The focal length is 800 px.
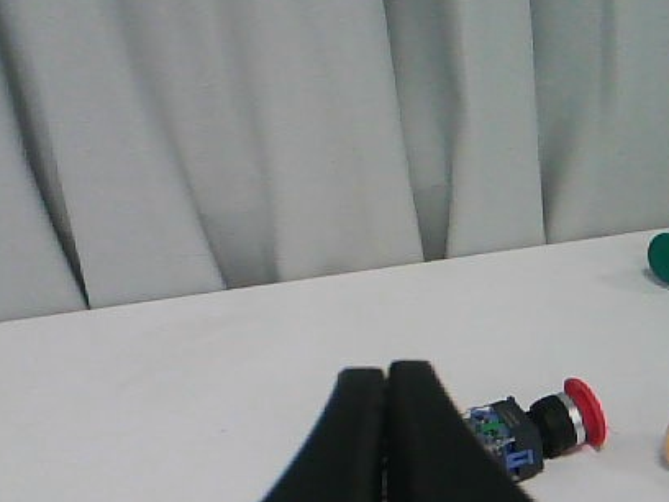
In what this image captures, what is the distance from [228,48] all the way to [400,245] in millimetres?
202

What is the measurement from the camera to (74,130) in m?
0.598

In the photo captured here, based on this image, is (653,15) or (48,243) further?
(48,243)

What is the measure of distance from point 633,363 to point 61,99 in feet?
1.402

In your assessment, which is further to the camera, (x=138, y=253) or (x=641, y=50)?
(x=138, y=253)

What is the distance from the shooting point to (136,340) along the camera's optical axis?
0.605m

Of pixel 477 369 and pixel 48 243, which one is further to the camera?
pixel 48 243

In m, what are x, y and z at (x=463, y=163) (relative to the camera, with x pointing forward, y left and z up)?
(0.621, -0.101, 0.069)

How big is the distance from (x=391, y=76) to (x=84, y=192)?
244mm

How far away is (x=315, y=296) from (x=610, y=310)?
22.2cm

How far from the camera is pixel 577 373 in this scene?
19.04 inches

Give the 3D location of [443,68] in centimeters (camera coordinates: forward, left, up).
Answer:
(59.9, -8.2, 13.8)

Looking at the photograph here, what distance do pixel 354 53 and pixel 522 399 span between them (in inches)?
10.78

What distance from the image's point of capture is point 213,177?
0.637 metres

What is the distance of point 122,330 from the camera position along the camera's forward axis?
621 millimetres

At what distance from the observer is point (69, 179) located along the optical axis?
615 mm

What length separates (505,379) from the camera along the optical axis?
0.489 meters

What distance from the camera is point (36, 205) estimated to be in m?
0.628

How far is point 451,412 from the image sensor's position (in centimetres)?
10.2

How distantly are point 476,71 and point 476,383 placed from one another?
0.770 feet

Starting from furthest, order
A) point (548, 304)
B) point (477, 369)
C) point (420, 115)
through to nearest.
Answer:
point (420, 115), point (548, 304), point (477, 369)

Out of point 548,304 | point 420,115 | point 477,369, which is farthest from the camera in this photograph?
point 420,115

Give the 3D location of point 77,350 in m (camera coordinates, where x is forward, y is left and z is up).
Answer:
(0.605, 0.184, -0.071)
